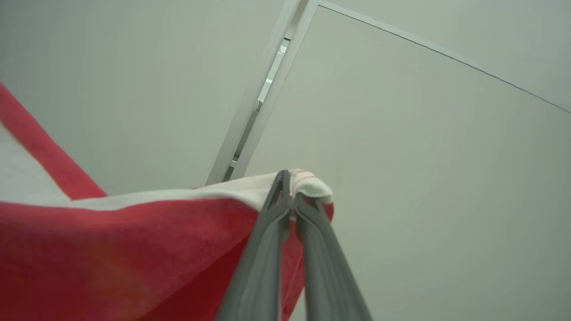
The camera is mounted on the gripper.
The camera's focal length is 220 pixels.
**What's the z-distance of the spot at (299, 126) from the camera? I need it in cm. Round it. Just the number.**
61

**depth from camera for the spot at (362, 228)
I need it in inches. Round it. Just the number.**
23

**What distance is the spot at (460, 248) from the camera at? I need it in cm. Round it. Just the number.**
57

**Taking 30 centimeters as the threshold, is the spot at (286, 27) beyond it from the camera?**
yes

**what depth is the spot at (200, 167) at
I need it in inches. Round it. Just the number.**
23

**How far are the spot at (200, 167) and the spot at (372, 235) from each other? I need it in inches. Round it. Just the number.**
19

